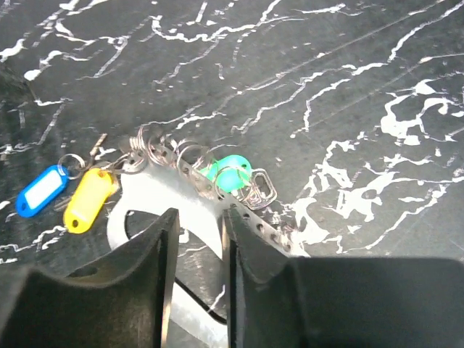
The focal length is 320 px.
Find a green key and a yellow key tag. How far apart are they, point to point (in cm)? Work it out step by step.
Green key: pixel (233, 164), depth ≈ 20.6 cm
Yellow key tag: pixel (98, 185), depth ≈ 21.9 cm
Difference across the image ≈ 9.4 cm
Depth difference = 21.9 - 20.6 = 1.3 cm
Total distance = √(difference across the image² + depth difference²) = √(9.4² + 1.3²) = 9.5 cm
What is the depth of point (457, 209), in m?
0.176
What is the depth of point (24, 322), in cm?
4.3
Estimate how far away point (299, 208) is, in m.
0.194
